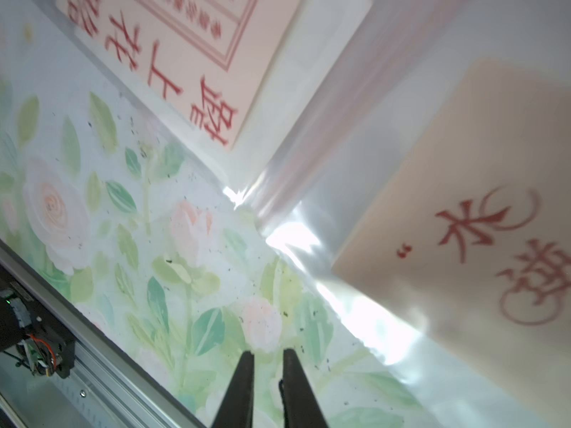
### Is the surface at [105, 254] located more distant from the camera compared to the surface at [174, 106]?
yep

### Could you estimate how far the surface at [490, 278] is from the camera?
The depth is 4.5 in.

### Is the surface at [335, 387] less than 10 in away from where the picture was taken?
yep

### How far away from the viewer does the surface at [504, 123] sit?
The depth is 4.0 in.

